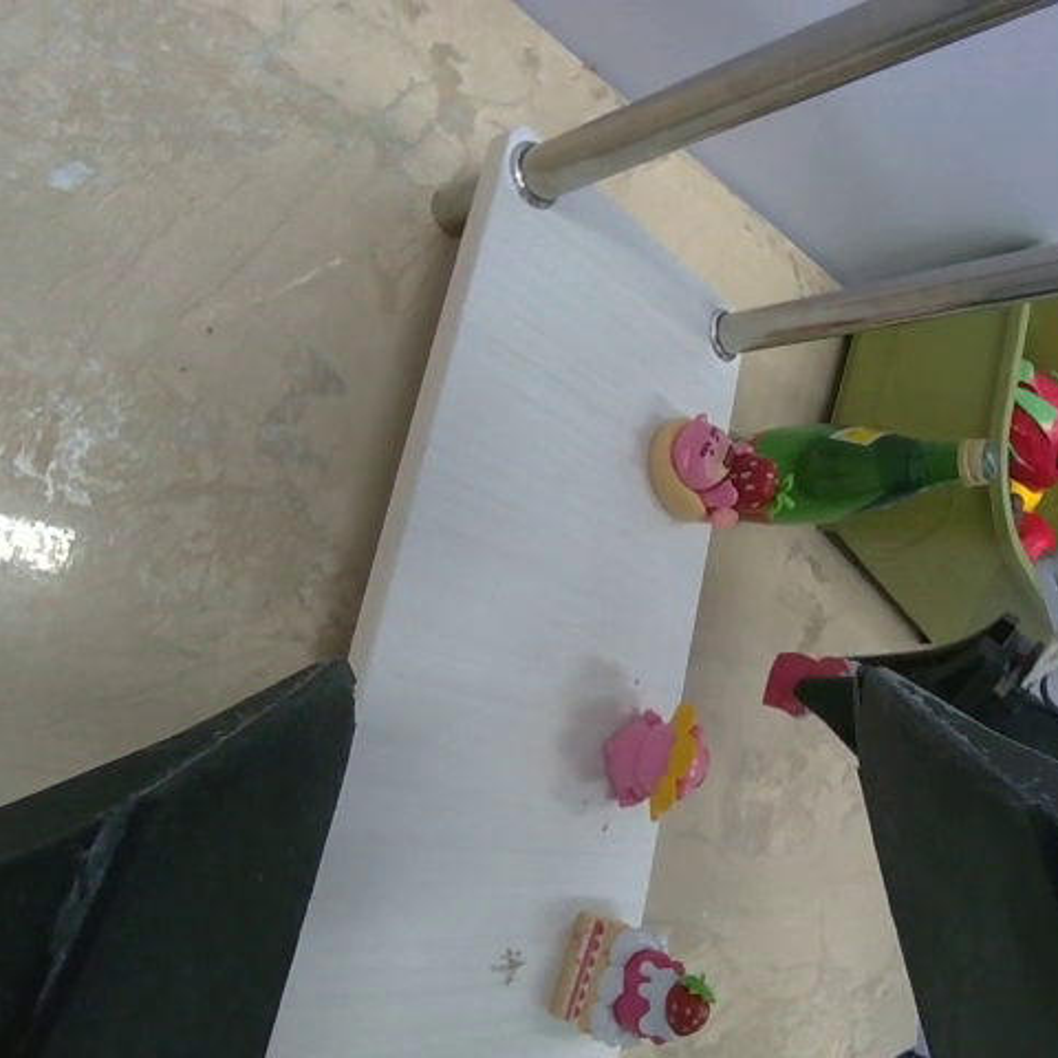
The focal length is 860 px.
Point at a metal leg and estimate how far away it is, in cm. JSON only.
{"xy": [596, 144], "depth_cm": 37.2}
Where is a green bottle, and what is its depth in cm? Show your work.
Pixel: (869, 474)
Opposite edges: (864, 428), (864, 512)
Apparent span = 512 - 428 = 84 px
Physical span ~ 5.4 cm
Depth = focal length * physical span / apparent span = 860 * 5.4 / 84 = 55.3 cm
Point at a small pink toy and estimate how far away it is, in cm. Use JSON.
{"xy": [660, 761], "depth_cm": 40.3}
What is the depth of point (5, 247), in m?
0.298
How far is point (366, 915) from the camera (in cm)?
32.9
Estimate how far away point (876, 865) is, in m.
0.796
